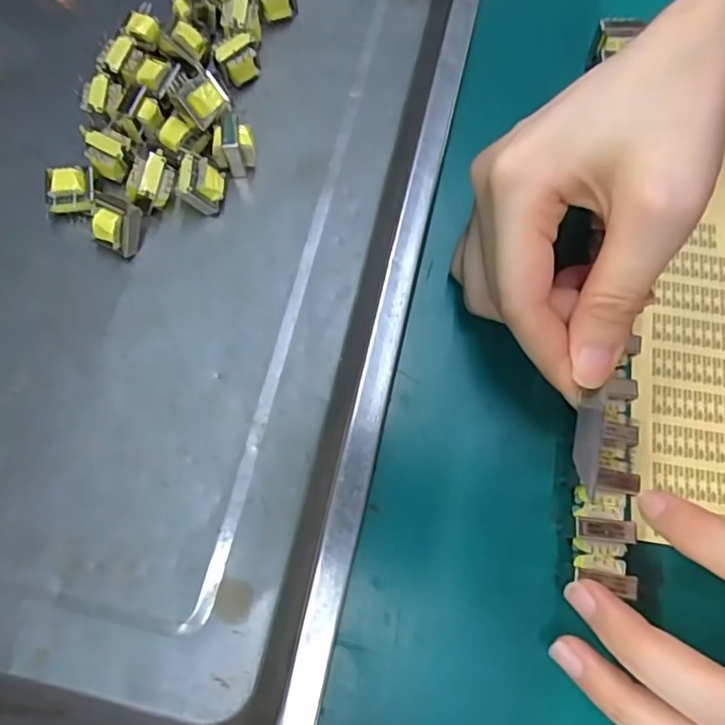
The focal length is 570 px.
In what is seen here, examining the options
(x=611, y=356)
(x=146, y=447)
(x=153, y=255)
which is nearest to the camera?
(x=611, y=356)

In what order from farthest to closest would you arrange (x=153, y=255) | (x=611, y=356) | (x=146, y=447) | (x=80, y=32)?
(x=80, y=32) → (x=153, y=255) → (x=146, y=447) → (x=611, y=356)

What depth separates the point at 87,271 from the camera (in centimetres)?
23.6

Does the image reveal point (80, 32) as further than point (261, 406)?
Yes

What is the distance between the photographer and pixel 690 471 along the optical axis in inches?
8.55

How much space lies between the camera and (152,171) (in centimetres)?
23.1

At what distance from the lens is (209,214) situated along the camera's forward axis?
0.244 metres

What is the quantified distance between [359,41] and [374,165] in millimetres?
71

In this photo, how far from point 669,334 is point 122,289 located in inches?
8.84

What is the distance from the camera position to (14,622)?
195 mm

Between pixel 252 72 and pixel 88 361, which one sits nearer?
pixel 88 361

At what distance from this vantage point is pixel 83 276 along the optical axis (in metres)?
0.235

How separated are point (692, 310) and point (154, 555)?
231 mm

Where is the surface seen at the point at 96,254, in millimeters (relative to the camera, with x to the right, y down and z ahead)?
(-110, -45, 237)

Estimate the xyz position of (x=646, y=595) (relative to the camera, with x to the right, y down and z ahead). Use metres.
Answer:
(0.102, 0.084, 0.205)

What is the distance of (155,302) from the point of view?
0.233 meters

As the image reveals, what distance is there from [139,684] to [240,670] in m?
0.033

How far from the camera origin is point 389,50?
0.272 meters

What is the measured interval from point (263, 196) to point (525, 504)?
0.168m

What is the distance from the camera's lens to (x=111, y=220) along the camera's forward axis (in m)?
0.223

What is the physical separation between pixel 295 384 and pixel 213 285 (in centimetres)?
5.6

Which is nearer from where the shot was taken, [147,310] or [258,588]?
[258,588]

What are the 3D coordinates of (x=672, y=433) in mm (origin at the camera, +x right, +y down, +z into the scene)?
(120, 28, 222)
